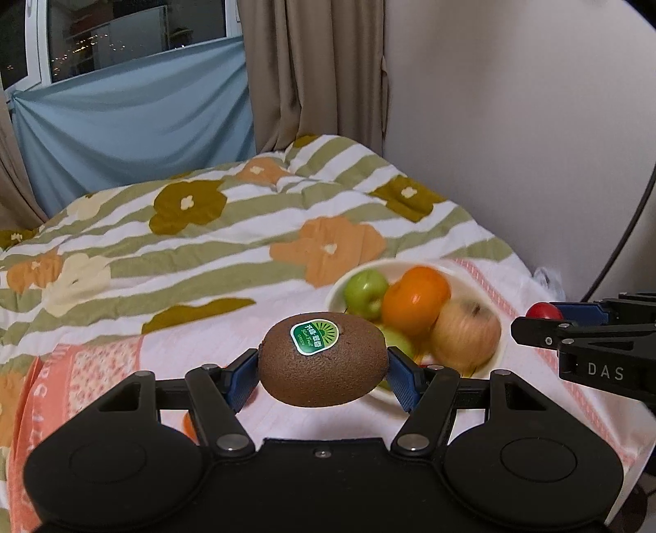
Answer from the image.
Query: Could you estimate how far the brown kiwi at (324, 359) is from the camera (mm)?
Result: 124 millimeters.
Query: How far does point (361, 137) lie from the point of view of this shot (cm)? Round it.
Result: 140 centimeters.
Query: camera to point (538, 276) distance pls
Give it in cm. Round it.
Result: 79 centimeters.
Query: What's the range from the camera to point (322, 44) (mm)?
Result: 949 millimeters.
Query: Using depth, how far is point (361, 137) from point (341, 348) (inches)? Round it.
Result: 59 inches.
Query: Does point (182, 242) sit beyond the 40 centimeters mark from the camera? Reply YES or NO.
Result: YES.
